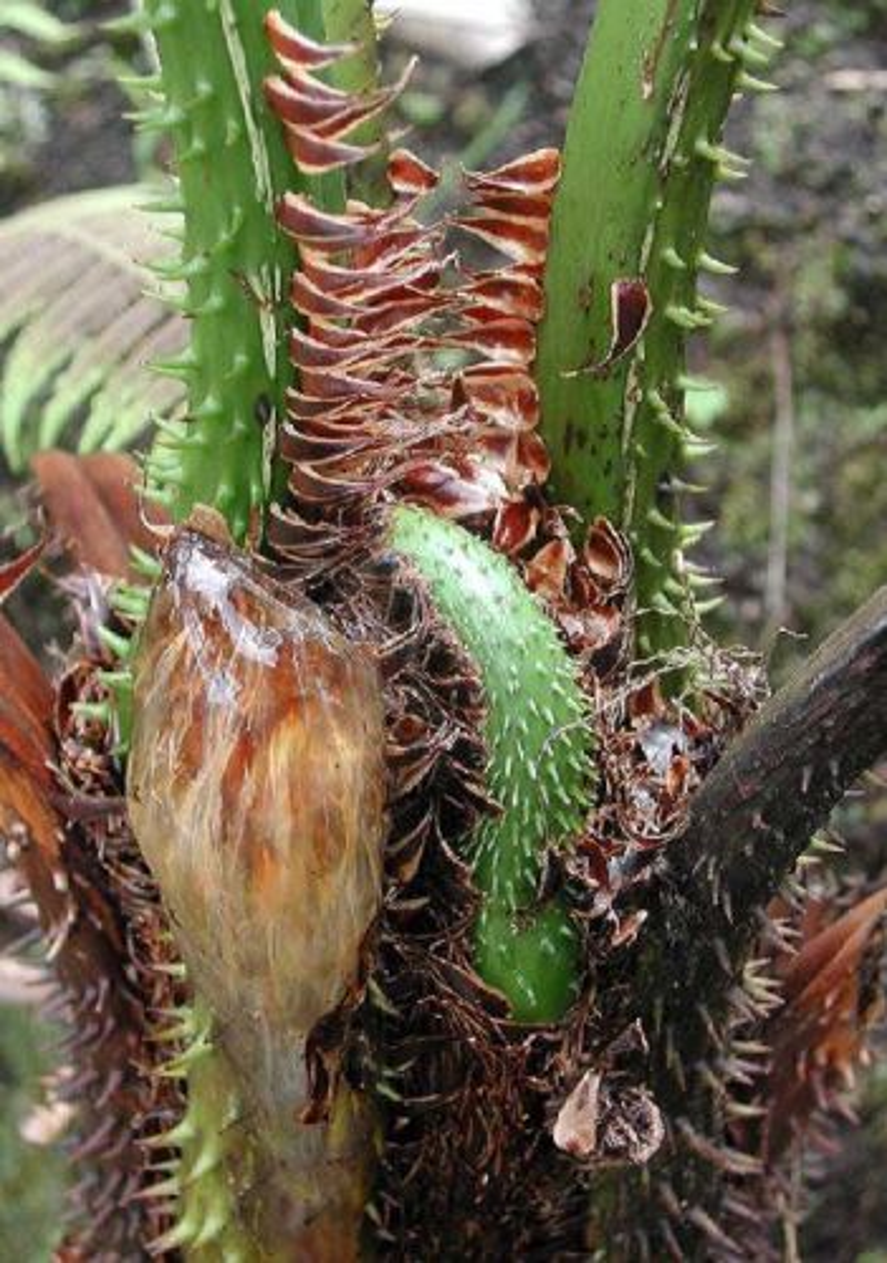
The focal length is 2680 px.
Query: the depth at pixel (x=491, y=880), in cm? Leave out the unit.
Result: 82.9
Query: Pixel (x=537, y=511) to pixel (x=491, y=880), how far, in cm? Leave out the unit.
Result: 12.6
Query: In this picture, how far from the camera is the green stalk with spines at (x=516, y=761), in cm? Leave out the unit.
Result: 82.1
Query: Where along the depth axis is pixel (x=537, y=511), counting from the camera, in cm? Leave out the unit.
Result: 87.5
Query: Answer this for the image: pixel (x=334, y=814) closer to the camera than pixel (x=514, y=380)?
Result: Yes
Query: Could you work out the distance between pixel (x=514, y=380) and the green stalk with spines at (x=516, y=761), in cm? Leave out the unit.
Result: 14.0
